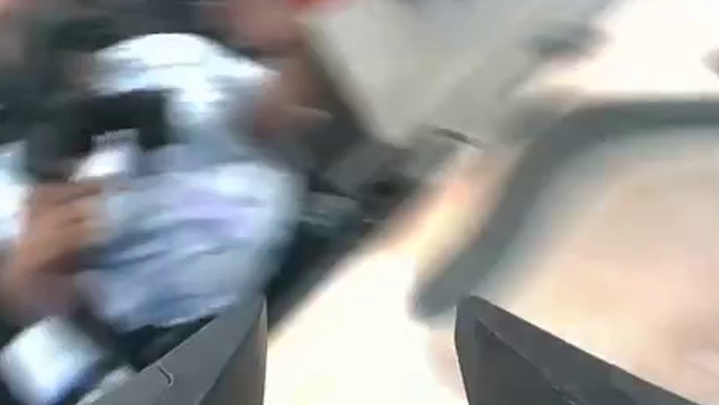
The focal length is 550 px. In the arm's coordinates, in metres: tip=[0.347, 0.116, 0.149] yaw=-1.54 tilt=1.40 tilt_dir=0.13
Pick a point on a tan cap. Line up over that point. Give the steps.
Tan cap: pixel (680, 270)
Going straight down, the gripper lands: below the image
Error right in the image: about 0.106 m
Error up in the image: about 0.126 m
Image right, in the arm's axes = (cos(yaw), sin(yaw)) = (cos(-1.54), sin(-1.54)) = (0.031, -1.000)
Image up, in the arm's axes = (-sin(yaw), cos(yaw)) = (1.000, 0.031)
Move = error right * image right + error up * image up = 0.106 * (0.031, -1.000) + 0.126 * (1.000, 0.031) = (0.129, -0.102) m
Target = tip + move = (0.347, 0.116) + (0.129, -0.102) = (0.476, 0.014) m
Distance to move = sqrt(0.129^2 + (-0.102)^2) = 0.164 m
Lined up before the move (within 0.02 m)? 0.164 >= 0.02, so no
